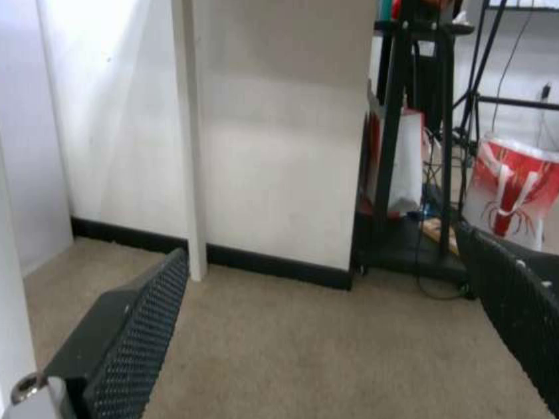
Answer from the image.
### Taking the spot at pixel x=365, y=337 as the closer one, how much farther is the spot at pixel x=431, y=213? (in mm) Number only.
392

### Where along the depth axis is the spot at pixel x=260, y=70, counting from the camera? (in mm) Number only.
822

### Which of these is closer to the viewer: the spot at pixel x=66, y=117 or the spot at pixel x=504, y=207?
spot at pixel x=66, y=117

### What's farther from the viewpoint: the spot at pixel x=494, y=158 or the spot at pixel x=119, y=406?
spot at pixel x=494, y=158

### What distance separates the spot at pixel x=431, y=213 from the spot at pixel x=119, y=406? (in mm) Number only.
1258

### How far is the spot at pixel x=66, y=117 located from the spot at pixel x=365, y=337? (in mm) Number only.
958

